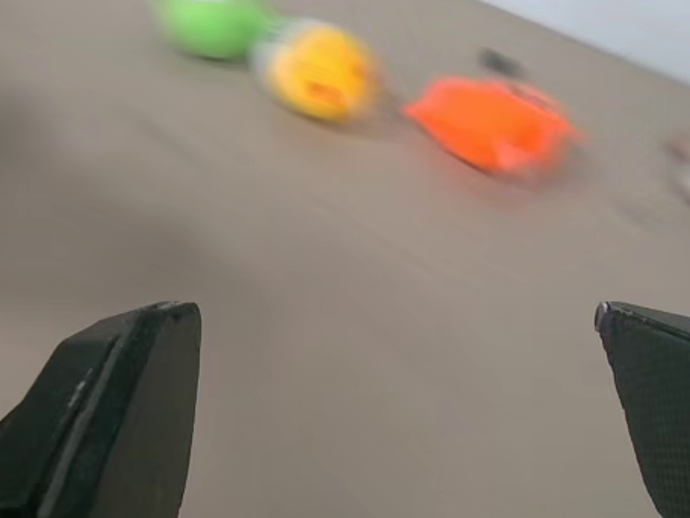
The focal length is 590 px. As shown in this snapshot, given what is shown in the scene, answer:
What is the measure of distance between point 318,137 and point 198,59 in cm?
13.4

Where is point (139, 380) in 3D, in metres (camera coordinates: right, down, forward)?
(-0.024, 0.014, 0.069)

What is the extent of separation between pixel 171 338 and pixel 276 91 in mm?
367

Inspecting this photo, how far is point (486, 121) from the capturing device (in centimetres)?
39.1

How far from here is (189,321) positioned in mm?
95

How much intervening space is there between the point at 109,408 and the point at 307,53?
1.236 feet

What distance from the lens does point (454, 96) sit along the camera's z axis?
1.367 feet

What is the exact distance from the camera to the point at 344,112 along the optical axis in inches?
15.98

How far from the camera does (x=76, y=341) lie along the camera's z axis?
7.5 centimetres

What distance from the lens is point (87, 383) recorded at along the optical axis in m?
0.066

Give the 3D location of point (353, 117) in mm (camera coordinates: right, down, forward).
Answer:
(6, -103, 434)

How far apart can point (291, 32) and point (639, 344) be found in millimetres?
376

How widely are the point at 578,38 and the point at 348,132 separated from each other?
1.086 ft

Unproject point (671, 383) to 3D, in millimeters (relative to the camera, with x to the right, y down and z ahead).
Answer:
(45, 17, 81)

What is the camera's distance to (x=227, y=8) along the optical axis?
44.8 cm

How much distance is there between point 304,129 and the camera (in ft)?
1.369

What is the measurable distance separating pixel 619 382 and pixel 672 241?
33.5 centimetres

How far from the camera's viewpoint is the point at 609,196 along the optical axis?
41.1cm
